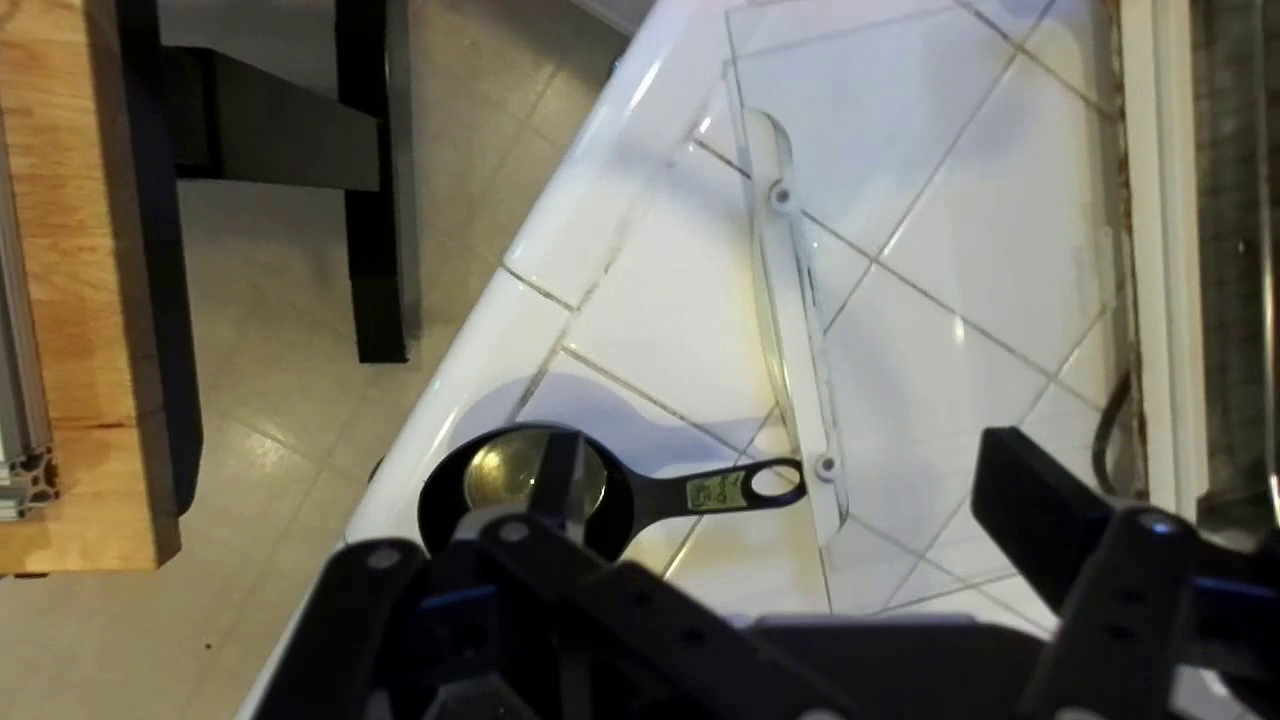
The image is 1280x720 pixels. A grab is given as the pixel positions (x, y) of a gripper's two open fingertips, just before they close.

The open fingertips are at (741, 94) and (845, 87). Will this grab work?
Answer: No

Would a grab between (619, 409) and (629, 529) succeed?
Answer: No

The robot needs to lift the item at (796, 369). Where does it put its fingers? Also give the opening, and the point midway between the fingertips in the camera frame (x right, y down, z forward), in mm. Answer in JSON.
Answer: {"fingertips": [[740, 335], [837, 332]], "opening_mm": 44, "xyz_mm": [64, -14, 330]}

